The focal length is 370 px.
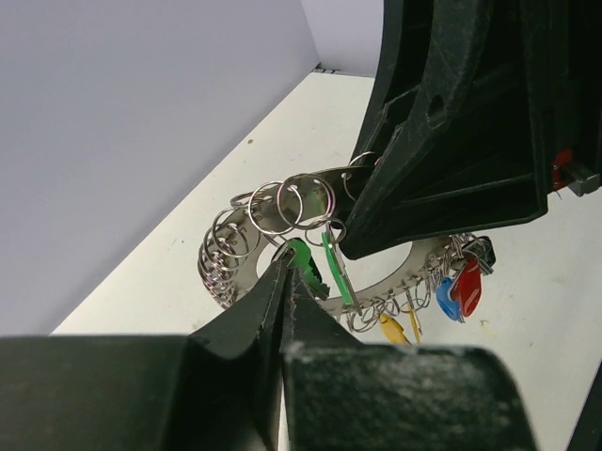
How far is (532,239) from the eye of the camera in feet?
1.505

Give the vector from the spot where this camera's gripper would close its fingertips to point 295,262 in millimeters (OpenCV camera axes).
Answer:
(4, -2, 18)

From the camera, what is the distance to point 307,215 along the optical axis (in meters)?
0.160

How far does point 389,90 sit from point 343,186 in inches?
1.62

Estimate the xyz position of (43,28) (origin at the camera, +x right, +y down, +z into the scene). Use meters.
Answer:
(-0.356, -0.281, 0.510)

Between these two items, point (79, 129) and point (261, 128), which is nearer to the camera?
point (79, 129)

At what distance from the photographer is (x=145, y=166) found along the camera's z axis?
2.245ft

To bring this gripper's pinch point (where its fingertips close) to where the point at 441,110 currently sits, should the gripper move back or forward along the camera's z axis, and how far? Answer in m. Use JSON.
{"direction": "back", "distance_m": 0.047}

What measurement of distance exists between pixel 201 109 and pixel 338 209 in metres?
0.652

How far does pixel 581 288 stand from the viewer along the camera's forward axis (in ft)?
1.329

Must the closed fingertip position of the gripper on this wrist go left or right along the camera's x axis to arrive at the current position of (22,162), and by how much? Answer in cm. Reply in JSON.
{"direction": "left", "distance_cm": 40.5}

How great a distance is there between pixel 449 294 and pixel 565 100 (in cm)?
14.8

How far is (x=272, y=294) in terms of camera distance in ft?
0.350

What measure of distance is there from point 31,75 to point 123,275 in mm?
347

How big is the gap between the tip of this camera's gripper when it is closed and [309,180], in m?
0.039

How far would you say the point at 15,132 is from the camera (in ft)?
1.721

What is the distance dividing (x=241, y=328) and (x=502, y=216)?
4.12 inches

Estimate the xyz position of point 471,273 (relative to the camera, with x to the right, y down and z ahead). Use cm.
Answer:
(10.5, 2.7, 22.5)

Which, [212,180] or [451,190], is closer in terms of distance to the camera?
[451,190]

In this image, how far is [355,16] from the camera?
2.553 ft

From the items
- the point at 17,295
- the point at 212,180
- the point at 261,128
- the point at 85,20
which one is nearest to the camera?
the point at 85,20

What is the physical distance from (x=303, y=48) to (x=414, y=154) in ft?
2.850

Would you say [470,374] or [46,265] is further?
[46,265]

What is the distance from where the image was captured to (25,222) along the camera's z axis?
0.570 m

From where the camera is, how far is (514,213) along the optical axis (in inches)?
5.17

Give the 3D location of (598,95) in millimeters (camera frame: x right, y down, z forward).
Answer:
(86, -39, 105)

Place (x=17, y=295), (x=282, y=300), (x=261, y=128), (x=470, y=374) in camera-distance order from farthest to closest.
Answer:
1. (x=261, y=128)
2. (x=17, y=295)
3. (x=282, y=300)
4. (x=470, y=374)
